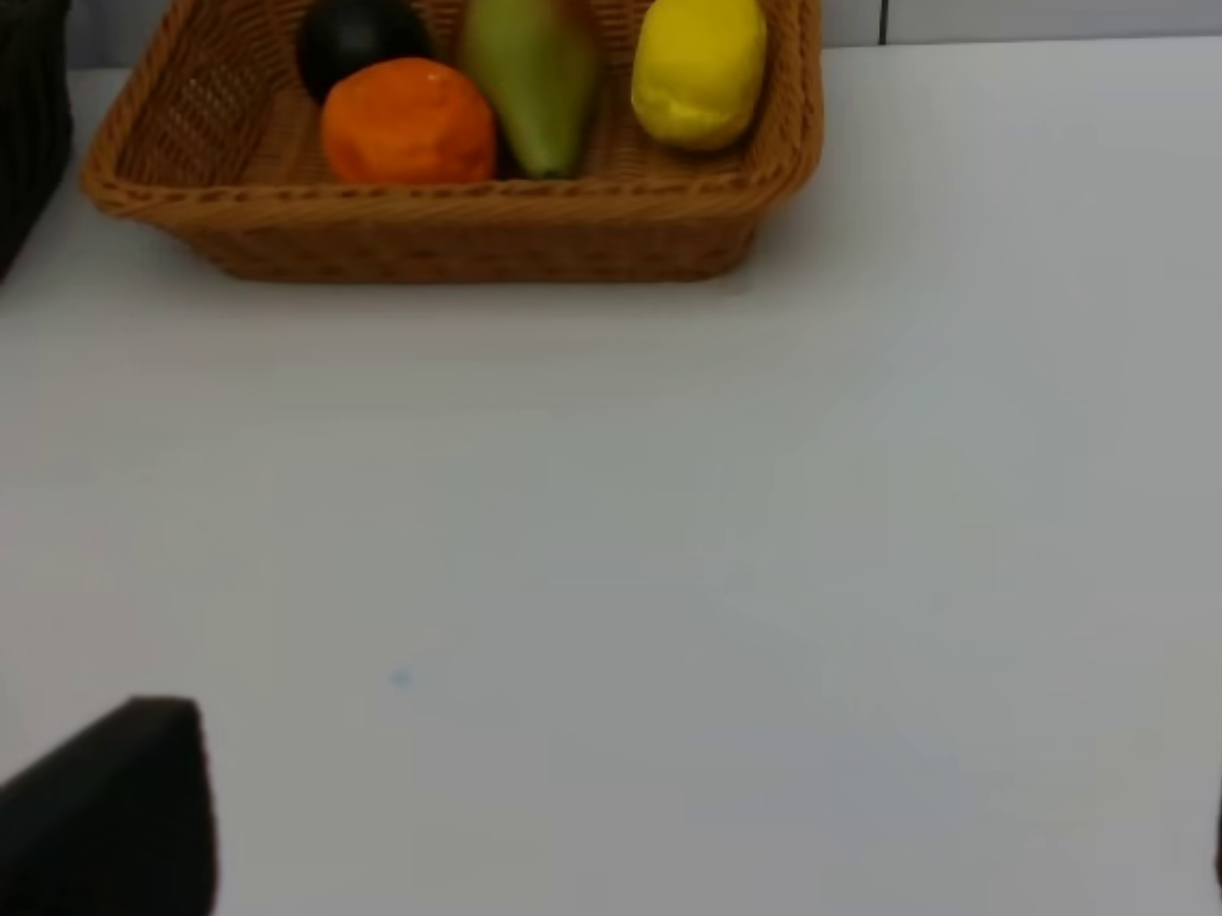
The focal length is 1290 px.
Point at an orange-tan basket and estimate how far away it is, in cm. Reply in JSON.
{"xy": [429, 230], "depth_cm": 51.1}
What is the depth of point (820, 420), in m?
0.499
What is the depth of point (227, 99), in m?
0.613
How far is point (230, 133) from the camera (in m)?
0.608
